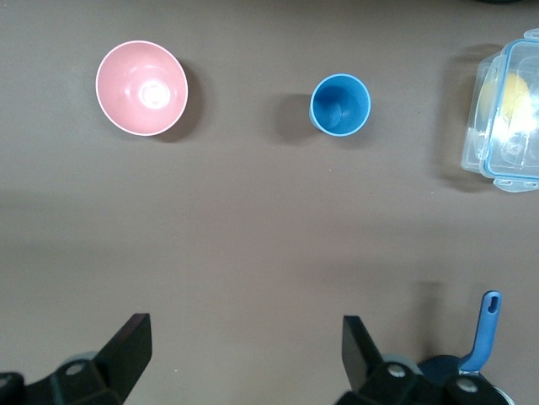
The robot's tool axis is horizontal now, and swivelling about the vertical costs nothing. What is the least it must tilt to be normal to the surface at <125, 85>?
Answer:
53°
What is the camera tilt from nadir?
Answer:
10°
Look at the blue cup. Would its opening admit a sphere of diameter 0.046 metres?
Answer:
yep
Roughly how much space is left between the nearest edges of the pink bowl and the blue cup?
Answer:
0.189 metres
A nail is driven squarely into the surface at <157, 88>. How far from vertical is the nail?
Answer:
7°
